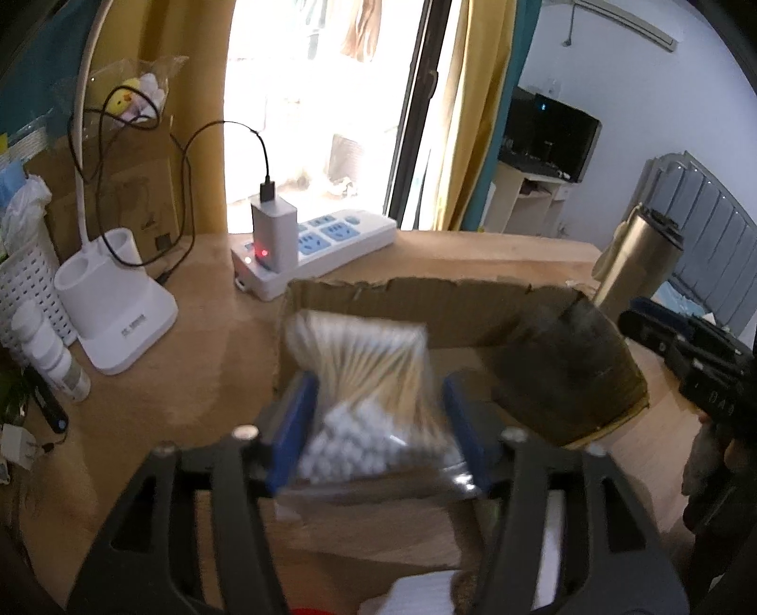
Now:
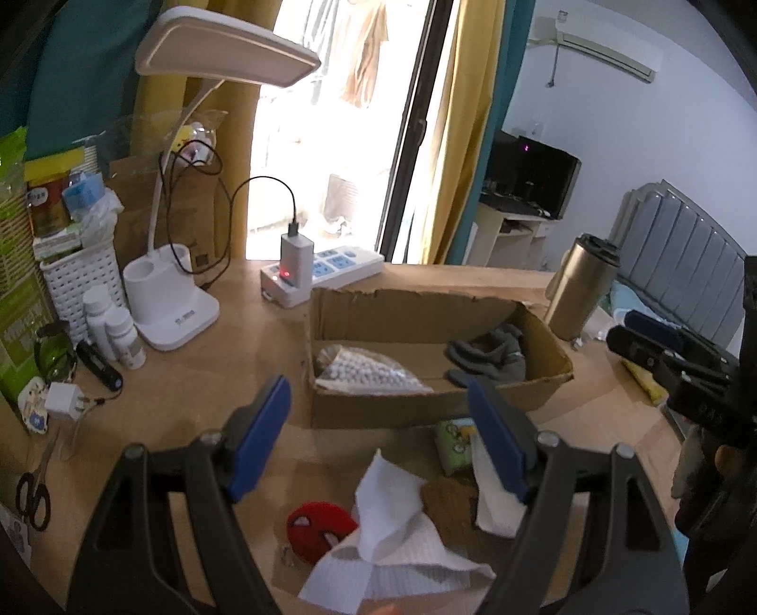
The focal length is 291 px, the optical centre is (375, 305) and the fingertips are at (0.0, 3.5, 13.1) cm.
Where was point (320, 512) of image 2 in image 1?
out of view
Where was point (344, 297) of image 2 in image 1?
[341, 292]
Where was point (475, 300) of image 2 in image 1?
[530, 290]
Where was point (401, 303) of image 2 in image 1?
[430, 299]
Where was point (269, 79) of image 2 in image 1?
out of view
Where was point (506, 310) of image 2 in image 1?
[566, 301]
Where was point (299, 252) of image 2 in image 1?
[276, 224]
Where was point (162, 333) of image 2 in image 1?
[107, 351]
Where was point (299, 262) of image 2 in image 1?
[276, 237]
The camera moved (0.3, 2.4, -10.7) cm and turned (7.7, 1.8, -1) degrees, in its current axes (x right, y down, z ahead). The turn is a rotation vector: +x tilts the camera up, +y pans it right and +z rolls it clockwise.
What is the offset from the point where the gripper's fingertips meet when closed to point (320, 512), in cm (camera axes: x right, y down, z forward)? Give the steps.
In image 1: out of view, so can't triangulate
Depth ≈ 15.1 cm
Right of the camera ≈ -3.6 cm
Down from the camera ≈ 13.5 cm
From the fingertips = (right, down, depth) - fingertips = (-3.6, 13.5, 15.1) - (0.0, 3.5, 13.1) = (-3.6, 10.0, 2.0) cm
Between the fingers? no
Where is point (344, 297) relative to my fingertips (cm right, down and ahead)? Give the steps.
In image 1: (341, 292)
Lens distortion: small
With the camera's turn undone = (341, 292) rotated by (-7.7, -1.8, 1) degrees = (331, 331)
Shift in y = 331 - 297 = 34 px
Pixels from centre = 331 - 305 = 26 px
Depth = (focal length · move down - pixels from centre · move ahead) / shift = (291 · 2.4 - 26 · (-10.7)) / 34 = (698.4 - (-278.2)) / 34 = 976.6 / 34 = 28.7 cm
Right of the camera = (x - centre x) · depth / focal length = (344 - 375) · 28.7 / 291 = -3.1 cm
Down from the camera = (y - centre y) · depth / focal length = (297 - 305) · 28.7 / 291 = -0.8 cm
From the fingertips = (right, down, depth) - fingertips = (-3.1, -0.8, 28.7) - (0.0, 3.5, 13.1) = (-3.1, -4.3, 15.6) cm
Between the fingers? no
